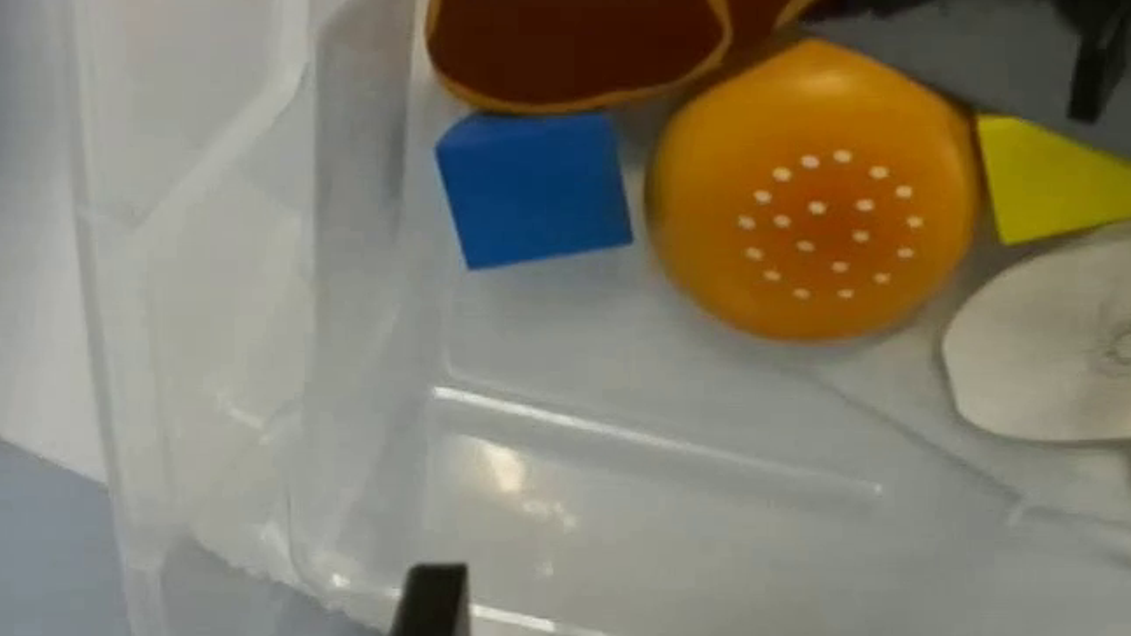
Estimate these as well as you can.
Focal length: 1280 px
> How wide is the blue block at (536, 191) from the gripper's point of view, in meters?
roughly 0.037m
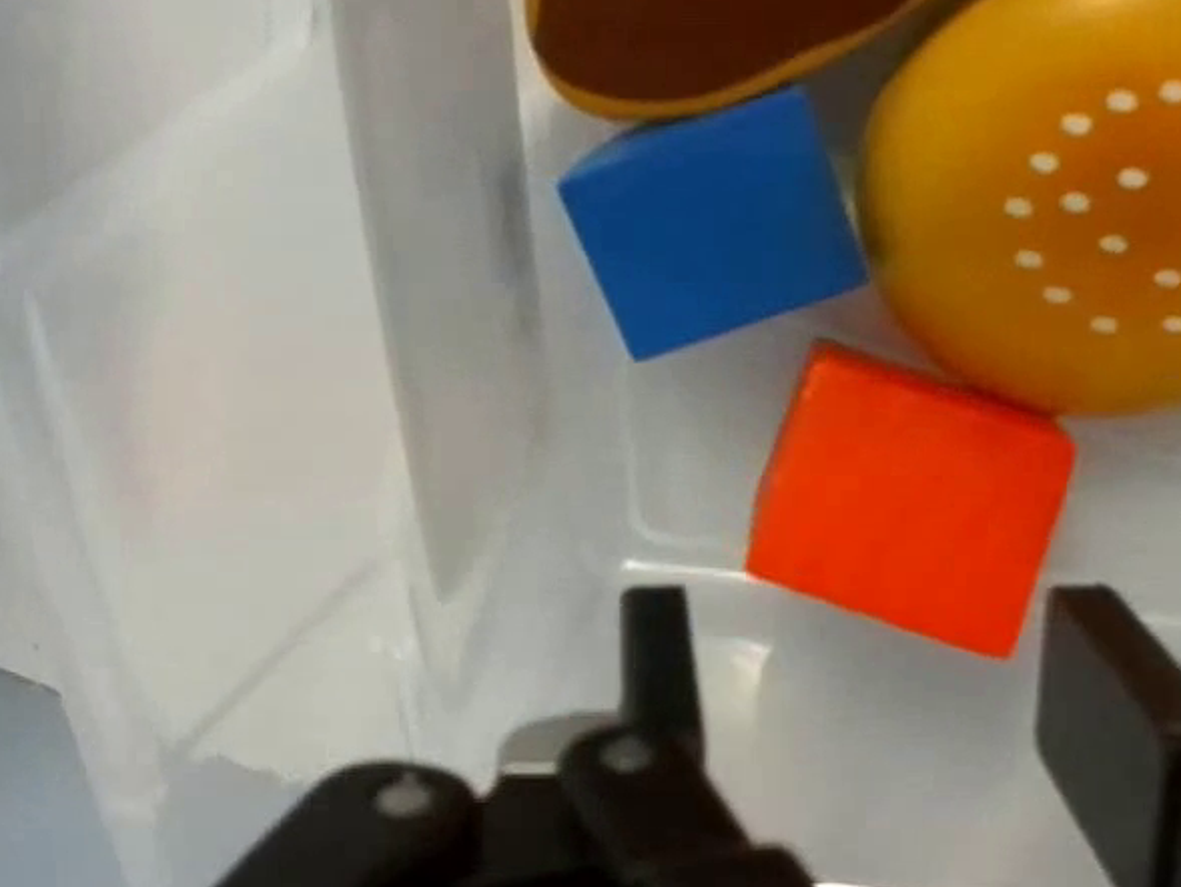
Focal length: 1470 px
> How wide is the red block at (915, 496) from the gripper's point of view, in meters?
roughly 0.045m
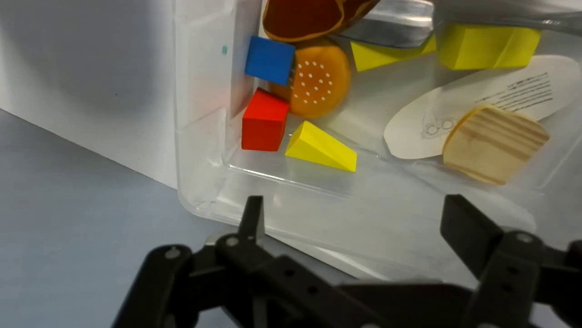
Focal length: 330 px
> How wide is the yellow wedge at (320, 147) from the gripper's point of view, in meters?
roughly 0.031m
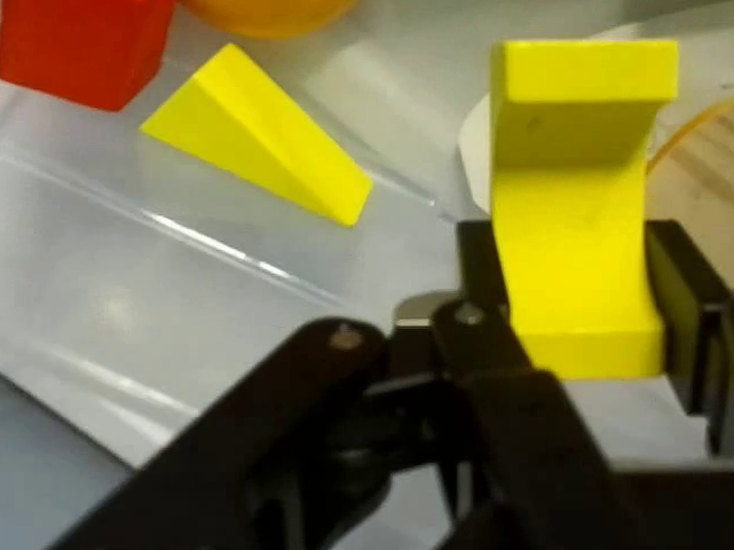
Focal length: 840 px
> How wide is the yellow block at (575, 205) from the gripper's point of view, in meters?
roughly 0.031m
